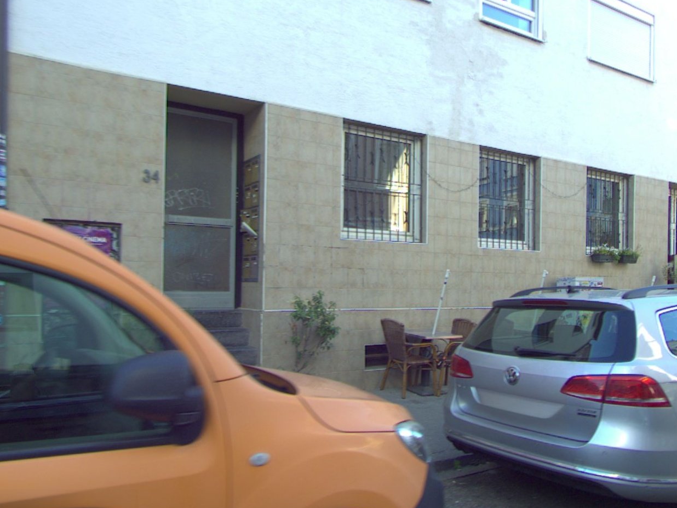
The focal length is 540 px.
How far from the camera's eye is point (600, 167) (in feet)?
33.5

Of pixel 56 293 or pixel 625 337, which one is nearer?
pixel 56 293

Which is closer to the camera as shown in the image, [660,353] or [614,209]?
[660,353]

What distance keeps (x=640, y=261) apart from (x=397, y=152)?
588cm

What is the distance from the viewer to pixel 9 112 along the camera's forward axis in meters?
4.75

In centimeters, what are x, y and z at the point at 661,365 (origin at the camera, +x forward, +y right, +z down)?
(330, 190, 63)

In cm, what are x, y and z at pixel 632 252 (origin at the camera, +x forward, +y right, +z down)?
(1007, 524, -2)

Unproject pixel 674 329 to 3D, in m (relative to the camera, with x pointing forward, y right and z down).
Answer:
(3.60, 2.15, 0.46)

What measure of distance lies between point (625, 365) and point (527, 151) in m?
6.33

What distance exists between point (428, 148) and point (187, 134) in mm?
3313

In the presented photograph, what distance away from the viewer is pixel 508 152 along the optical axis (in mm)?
8858

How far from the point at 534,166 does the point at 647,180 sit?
10.6 feet

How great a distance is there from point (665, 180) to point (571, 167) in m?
3.46

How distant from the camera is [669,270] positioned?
10.7 metres

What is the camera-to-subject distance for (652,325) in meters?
3.49

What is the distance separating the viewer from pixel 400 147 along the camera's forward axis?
7614 millimetres

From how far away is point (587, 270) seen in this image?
382 inches

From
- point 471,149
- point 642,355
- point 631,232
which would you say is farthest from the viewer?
point 631,232

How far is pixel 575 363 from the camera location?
3349 mm

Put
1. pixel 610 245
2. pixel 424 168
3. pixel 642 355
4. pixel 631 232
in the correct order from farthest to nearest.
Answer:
pixel 631 232 > pixel 610 245 > pixel 424 168 > pixel 642 355

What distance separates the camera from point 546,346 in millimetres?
3463

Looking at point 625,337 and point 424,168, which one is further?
point 424,168

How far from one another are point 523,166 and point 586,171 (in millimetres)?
1713
